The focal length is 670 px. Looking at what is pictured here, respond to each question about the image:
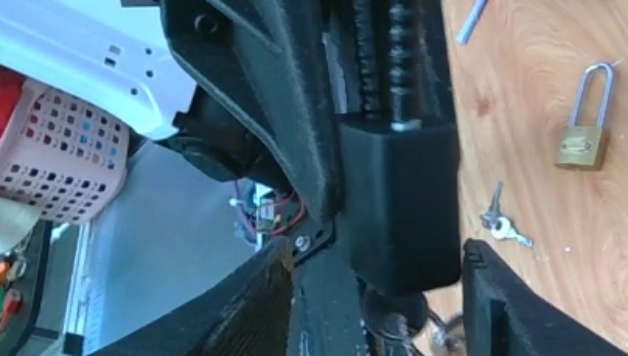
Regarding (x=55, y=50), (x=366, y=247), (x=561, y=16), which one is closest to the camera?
(x=366, y=247)

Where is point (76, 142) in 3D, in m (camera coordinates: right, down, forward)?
(-0.326, -0.051, 0.987)

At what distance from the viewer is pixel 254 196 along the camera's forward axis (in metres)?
0.702

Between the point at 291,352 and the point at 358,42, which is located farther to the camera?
the point at 291,352

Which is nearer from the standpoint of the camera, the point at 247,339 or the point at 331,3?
the point at 247,339

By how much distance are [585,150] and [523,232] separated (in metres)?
0.068

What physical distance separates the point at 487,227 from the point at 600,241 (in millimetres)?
87

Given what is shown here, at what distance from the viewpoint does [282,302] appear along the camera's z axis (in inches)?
4.74

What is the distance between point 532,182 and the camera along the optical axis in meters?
0.431

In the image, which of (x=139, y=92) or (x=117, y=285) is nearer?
(x=139, y=92)

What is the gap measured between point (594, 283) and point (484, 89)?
0.187 m

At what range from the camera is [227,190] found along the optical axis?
30.30 inches

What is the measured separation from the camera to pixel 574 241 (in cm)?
39.0

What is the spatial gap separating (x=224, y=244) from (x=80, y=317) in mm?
364

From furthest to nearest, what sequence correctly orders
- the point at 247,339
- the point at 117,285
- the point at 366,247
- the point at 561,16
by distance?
1. the point at 117,285
2. the point at 561,16
3. the point at 366,247
4. the point at 247,339

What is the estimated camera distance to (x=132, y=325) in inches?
33.10

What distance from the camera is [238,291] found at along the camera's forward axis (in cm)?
11.2

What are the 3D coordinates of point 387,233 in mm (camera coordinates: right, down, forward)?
(14, 10, 121)

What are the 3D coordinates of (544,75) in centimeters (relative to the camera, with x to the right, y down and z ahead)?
(16.4, -7.3, 45.5)

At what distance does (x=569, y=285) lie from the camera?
382 millimetres

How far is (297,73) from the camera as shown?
13.4 centimetres

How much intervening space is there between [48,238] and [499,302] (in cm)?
131.5

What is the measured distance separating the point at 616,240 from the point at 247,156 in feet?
1.066
